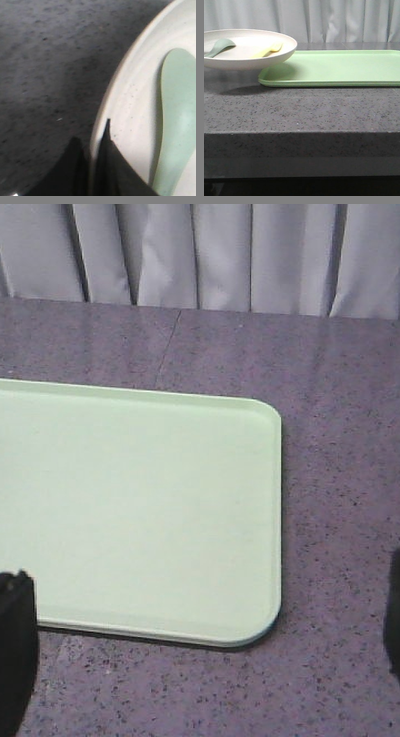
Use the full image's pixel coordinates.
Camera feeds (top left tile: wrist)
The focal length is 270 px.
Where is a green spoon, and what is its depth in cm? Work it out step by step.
Location: (182, 116)
Edge pixels: (176, 185), (188, 52)
Apparent size = √((188 − 176)² + (185 − 52)²) = 134 px
Actual size ≈ 8.6 cm
Distance from the camera = focal length × actual size ÷ apparent size = 270 × 8.6 ÷ 134 = 17.3 cm
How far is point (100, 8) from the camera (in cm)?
21.3
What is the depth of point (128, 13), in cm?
22.5
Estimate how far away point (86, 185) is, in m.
0.11
